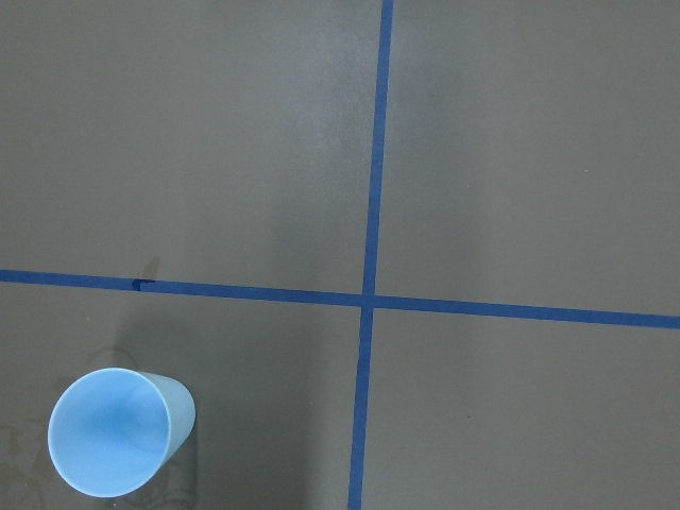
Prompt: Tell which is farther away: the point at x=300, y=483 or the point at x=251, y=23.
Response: point at x=251, y=23

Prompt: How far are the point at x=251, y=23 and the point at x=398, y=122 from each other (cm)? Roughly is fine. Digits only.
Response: 16

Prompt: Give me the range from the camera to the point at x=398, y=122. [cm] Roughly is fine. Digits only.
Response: 42

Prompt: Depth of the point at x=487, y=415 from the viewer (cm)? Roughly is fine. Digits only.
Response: 38

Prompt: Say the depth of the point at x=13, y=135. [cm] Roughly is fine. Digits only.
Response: 43

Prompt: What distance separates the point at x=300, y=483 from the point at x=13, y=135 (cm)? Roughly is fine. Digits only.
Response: 38

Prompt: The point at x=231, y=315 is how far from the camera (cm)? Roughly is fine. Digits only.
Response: 39

